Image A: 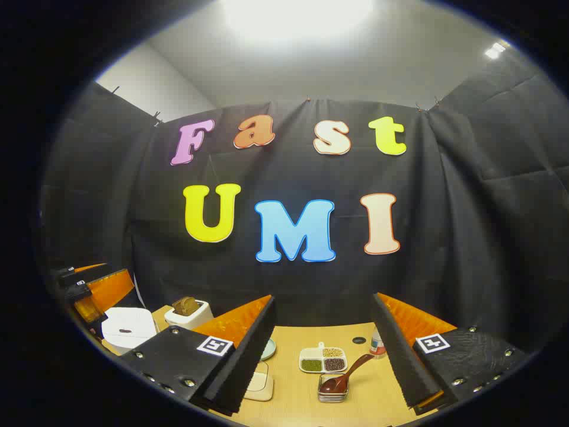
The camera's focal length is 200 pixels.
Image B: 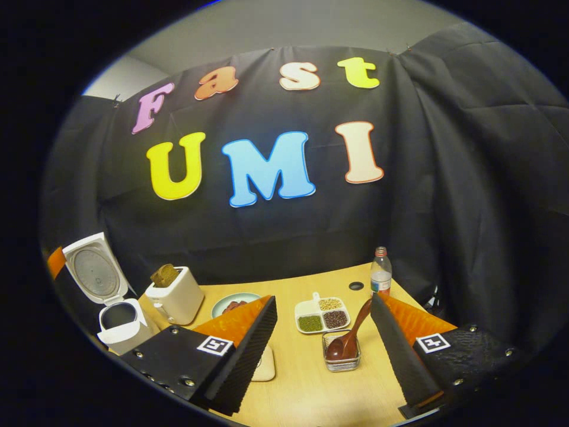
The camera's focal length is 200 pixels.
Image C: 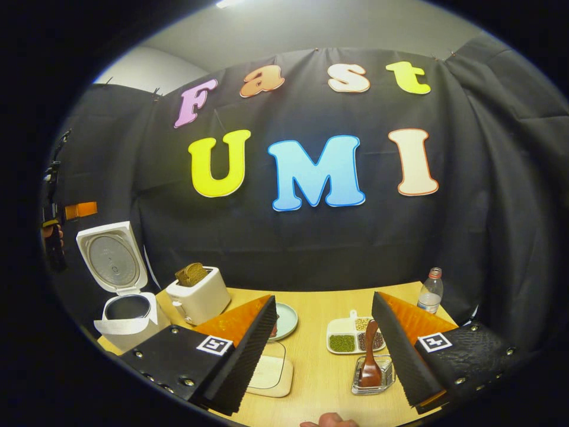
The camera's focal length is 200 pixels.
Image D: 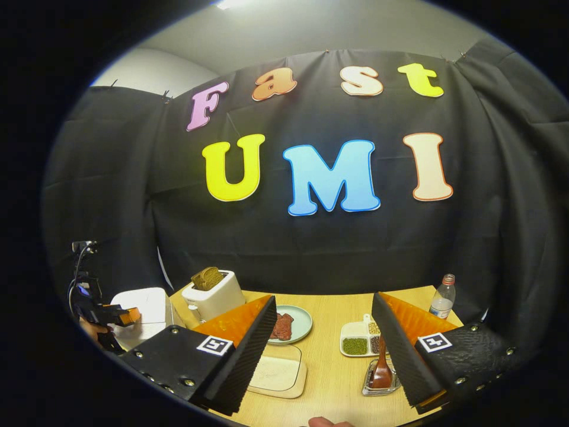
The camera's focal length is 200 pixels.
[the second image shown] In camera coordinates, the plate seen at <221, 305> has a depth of 58.0 cm.
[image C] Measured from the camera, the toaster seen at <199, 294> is 47.8 cm away.
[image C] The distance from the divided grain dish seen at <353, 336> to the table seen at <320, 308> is 18.1 cm.
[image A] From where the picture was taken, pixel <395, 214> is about 77.3 cm away.
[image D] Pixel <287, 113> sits 69.1 cm from the camera.
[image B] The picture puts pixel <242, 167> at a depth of 73.1 cm.
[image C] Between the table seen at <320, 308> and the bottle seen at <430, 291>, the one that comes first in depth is the bottle.
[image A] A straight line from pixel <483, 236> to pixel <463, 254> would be 12.8 cm long.
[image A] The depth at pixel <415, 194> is 76.3 cm.
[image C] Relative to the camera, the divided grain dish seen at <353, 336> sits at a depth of 36.7 cm.
